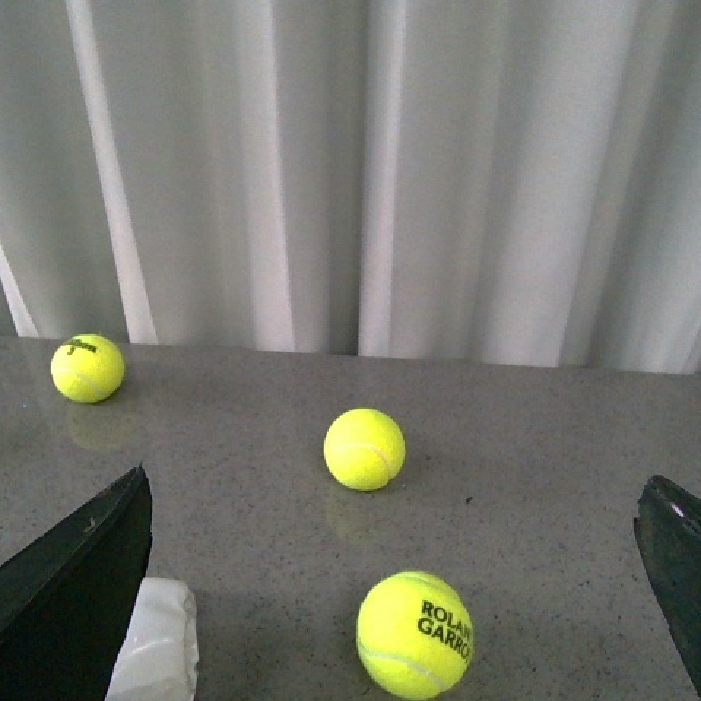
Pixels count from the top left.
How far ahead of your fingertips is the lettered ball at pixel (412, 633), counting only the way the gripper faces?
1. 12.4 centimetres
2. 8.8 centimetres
1
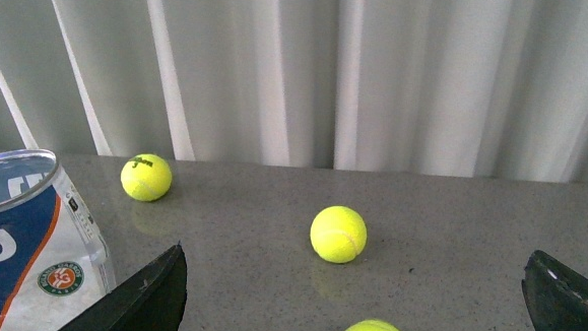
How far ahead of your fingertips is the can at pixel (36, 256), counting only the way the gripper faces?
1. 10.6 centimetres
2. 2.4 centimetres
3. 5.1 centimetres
1
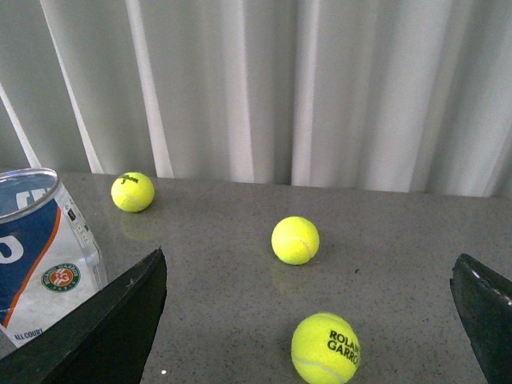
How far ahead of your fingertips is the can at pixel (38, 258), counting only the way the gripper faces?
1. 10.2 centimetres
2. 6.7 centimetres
1
